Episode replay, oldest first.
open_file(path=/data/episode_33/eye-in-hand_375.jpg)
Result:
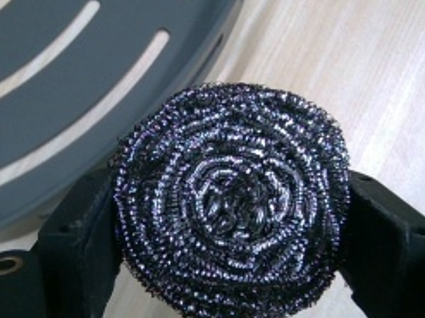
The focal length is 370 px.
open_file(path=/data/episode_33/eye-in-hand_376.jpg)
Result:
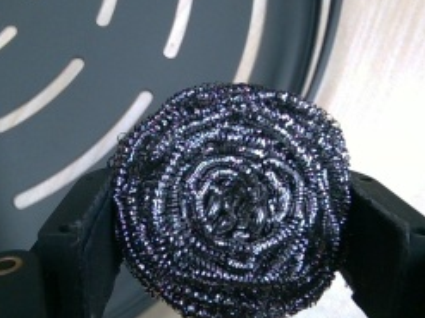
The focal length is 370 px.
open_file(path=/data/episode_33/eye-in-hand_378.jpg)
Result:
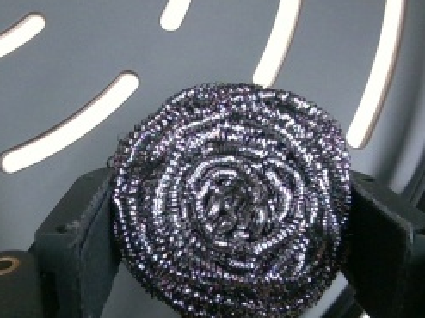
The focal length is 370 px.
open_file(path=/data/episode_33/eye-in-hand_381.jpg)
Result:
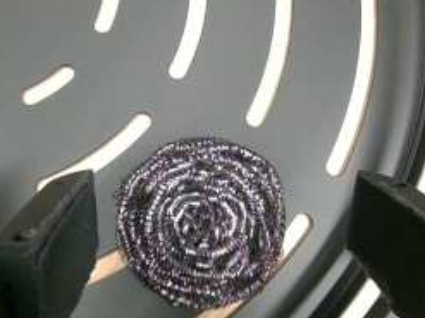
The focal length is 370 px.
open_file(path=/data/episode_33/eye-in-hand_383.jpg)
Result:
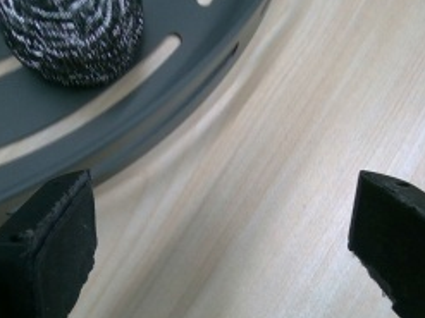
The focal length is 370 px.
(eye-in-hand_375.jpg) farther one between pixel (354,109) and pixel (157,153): pixel (354,109)
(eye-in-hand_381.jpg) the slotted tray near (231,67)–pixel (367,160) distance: 7 centimetres
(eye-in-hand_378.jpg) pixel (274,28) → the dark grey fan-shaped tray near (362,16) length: 4 centimetres
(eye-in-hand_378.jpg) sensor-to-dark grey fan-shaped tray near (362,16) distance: 15 centimetres
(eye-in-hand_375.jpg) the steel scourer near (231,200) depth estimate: 7 centimetres
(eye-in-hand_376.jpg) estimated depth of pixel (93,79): 19 centimetres
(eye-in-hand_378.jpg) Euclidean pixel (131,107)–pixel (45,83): 3 centimetres
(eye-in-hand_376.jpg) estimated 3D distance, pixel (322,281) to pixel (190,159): 4 centimetres
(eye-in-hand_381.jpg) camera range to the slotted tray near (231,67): 17 centimetres
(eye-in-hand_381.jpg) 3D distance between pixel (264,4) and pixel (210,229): 12 centimetres
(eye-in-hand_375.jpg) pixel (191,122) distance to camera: 7 centimetres
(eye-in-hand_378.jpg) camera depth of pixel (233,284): 7 centimetres
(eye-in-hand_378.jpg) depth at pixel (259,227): 7 centimetres
